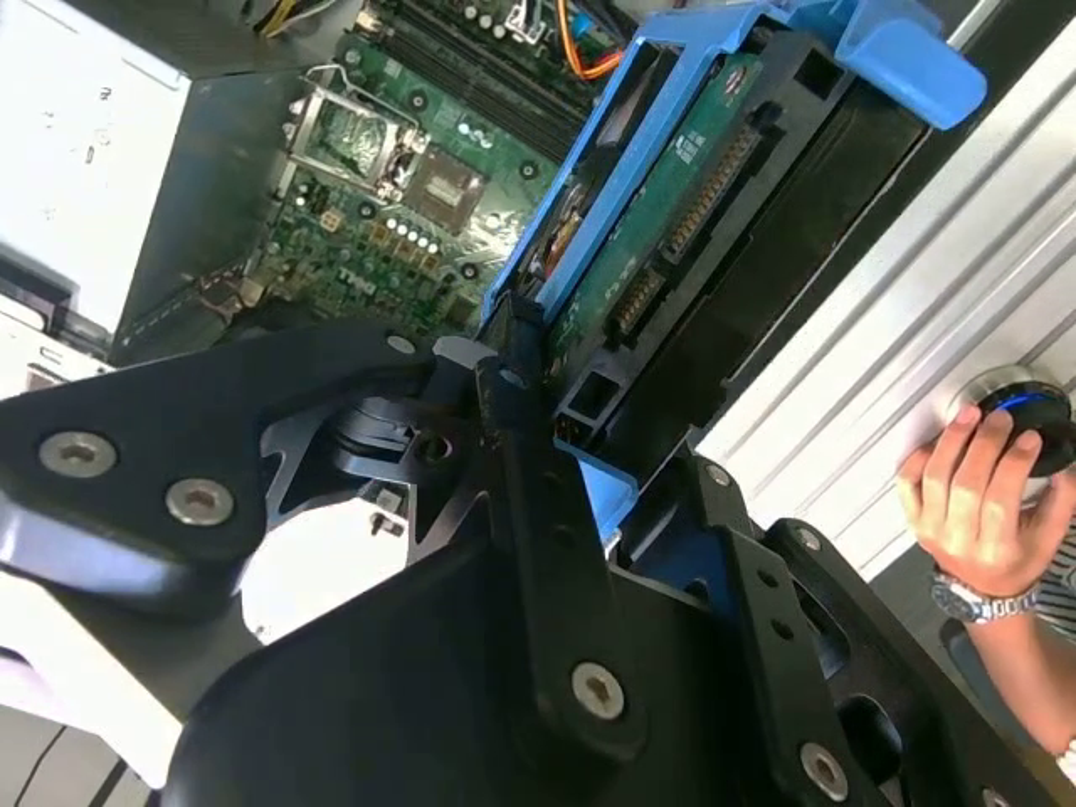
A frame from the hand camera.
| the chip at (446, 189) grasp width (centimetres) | 4.1 |
